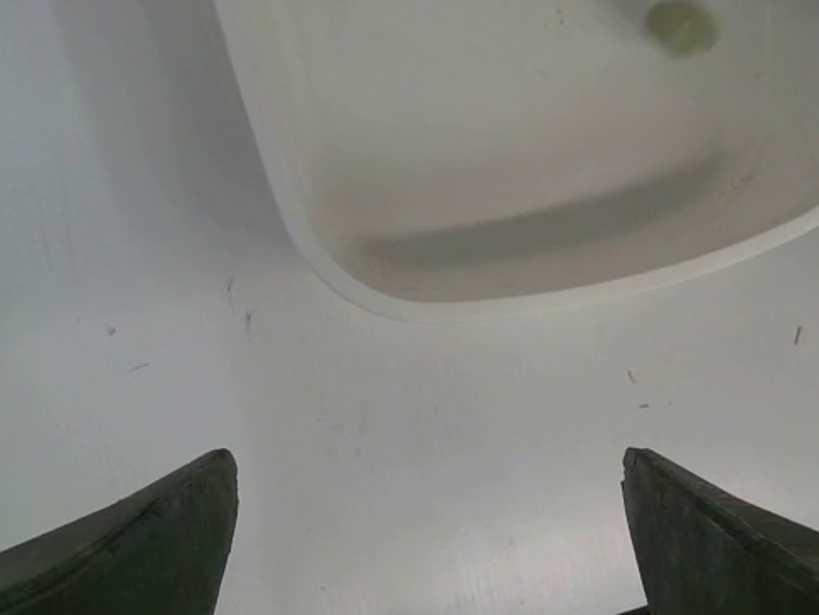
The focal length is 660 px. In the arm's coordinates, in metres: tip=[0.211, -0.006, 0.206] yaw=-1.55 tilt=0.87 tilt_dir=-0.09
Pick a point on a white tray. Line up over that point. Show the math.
White tray: pixel (484, 145)
Where the gripper would land: (385, 413)
Gap right in the image ≈ 0.054 m
Gap up in the image ≈ 0.140 m
Image right, in the arm's axes = (cos(yaw), sin(yaw)) = (cos(-1.55), sin(-1.55)) = (0.021, -1.000)
Image up, in the arm's axes = (-sin(yaw), cos(yaw)) = (1.000, 0.021)
Move = gap right * image right + gap up * image up = 0.054 * (0.021, -1.000) + 0.140 * (1.000, 0.021) = (0.141, -0.051) m
New position = tip + move = (0.211, -0.006) + (0.141, -0.051) = (0.352, -0.057) m
Distance to move = sqrt(0.141^2 + (-0.051)^2) = 0.150 m
Already lined up (within 0.02 m)? 0.150 >= 0.02, so no
